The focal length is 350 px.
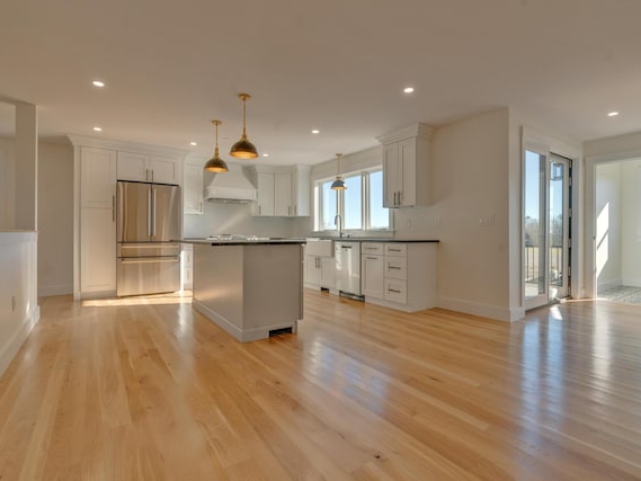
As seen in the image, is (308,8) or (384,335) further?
(384,335)

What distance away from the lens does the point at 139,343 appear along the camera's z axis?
3012 mm

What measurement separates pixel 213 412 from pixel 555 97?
4.23 meters

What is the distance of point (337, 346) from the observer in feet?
9.75

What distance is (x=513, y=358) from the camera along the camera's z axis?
2700mm

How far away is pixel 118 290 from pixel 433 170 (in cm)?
492

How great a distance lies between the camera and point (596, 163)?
5161 mm

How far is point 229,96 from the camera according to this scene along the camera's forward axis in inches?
140

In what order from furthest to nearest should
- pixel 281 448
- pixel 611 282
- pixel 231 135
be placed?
pixel 611 282, pixel 231 135, pixel 281 448

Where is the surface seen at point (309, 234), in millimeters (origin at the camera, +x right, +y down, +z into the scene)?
(-240, -118, 7260)

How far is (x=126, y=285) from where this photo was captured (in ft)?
17.2

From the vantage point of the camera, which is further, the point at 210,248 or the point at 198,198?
the point at 198,198

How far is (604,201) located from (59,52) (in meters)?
7.72

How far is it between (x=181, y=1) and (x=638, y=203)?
25.7ft

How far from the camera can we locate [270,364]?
256cm

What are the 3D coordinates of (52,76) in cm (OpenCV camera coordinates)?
(-241, -148, 309)

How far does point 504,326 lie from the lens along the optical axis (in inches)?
145

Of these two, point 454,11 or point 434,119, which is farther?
point 434,119

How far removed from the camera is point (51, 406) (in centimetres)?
191

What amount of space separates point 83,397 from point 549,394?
276 centimetres

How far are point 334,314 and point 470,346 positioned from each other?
1602 mm

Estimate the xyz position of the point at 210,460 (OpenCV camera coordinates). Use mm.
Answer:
(-470, 935, 1466)

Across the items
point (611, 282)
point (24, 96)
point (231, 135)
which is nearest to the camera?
point (24, 96)
